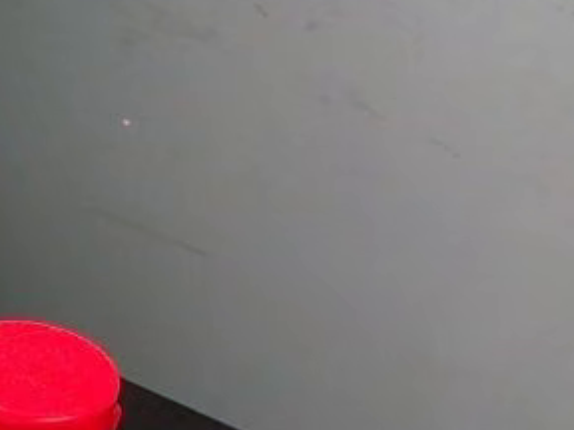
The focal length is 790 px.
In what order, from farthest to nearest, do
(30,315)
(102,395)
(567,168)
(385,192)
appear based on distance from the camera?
(30,315) > (385,192) > (567,168) > (102,395)

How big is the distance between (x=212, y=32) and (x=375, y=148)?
6.54 inches

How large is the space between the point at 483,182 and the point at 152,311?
1.101 ft

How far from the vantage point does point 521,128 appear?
24.57 inches

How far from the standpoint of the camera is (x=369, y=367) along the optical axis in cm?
71.2

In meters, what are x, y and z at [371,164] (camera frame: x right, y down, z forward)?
(0.072, -0.042, 0.666)

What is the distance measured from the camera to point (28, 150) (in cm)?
75.3

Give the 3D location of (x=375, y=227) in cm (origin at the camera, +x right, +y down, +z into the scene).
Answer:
(7.7, 1.2, 67.8)

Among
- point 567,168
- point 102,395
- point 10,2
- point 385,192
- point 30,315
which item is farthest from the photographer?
point 30,315

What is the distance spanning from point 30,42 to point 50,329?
0.632 meters

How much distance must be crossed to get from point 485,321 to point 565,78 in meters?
0.215

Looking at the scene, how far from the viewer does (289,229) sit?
0.700 meters

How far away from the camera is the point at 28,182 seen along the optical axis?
0.762m

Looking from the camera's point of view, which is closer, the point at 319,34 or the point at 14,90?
the point at 319,34

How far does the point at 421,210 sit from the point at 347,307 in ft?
0.372

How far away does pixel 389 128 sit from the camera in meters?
0.654

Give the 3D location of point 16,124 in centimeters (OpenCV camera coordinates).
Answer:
(-24.3, -8.1, 75.0)

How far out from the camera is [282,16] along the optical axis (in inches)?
25.91

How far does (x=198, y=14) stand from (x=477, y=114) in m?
0.245

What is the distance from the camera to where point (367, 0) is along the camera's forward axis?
2.085 ft

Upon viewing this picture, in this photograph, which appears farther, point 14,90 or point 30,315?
point 30,315

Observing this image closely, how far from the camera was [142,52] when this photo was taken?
2.292 ft
